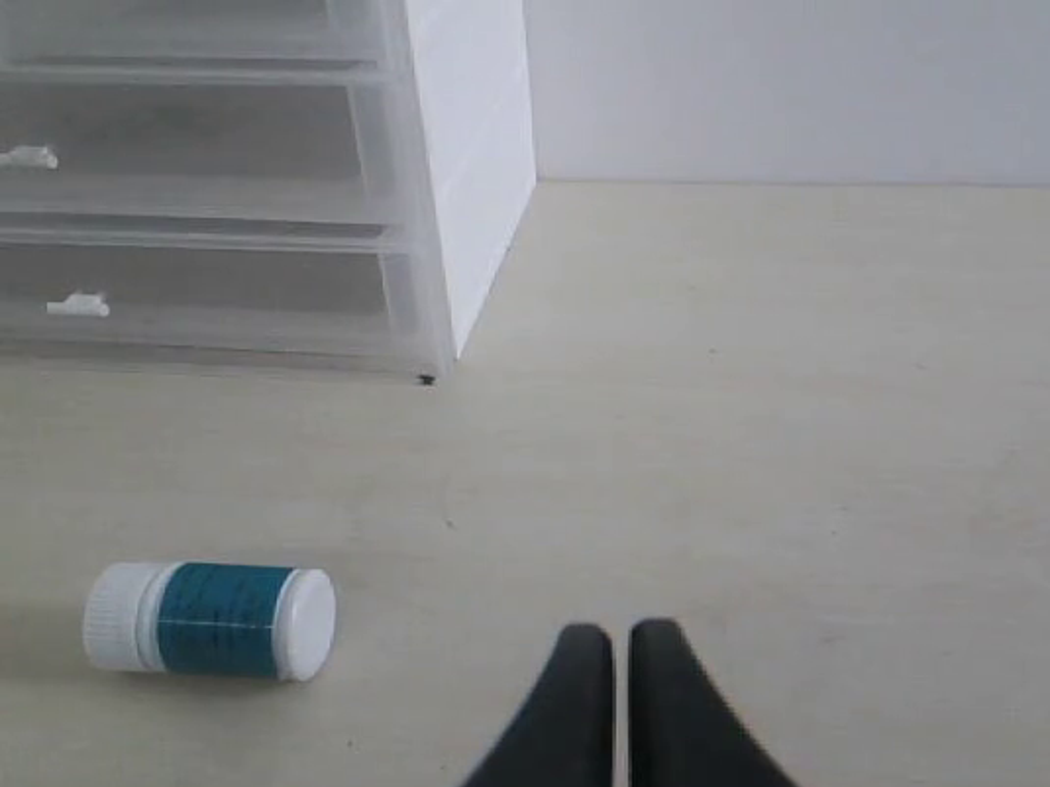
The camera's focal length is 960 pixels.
> width of the small teal-blue plastic bottle?
a. 0.11 metres
b. 0.06 metres
c. 0.02 metres
d. 0.04 metres
d.
> The small teal-blue plastic bottle is how far from the camera?
a. 1.22 metres
b. 0.61 metres
c. 0.31 metres
c.
